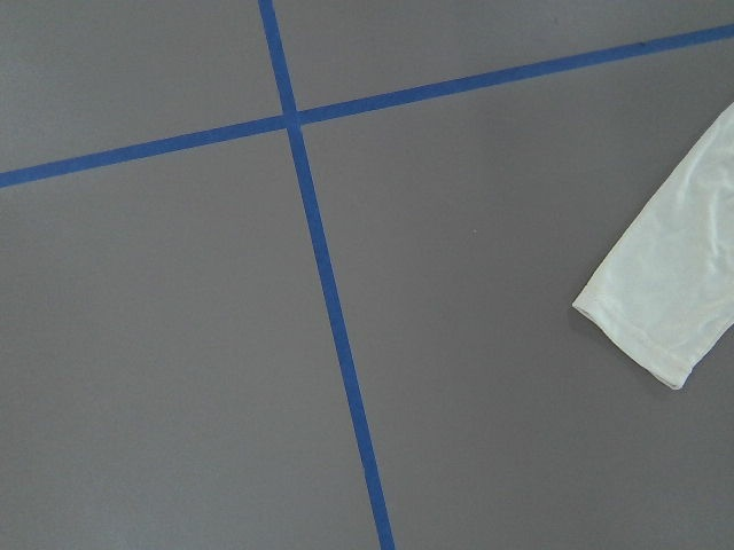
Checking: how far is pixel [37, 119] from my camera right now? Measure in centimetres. 36.8 centimetres.
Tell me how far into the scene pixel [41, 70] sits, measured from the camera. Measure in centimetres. 36.9 centimetres.
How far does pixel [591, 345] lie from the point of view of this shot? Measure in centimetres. 38.8 centimetres.
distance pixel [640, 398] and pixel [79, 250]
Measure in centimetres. 41.4 centimetres.
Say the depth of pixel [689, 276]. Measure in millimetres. 390 millimetres.
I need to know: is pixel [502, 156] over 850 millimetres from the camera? No.
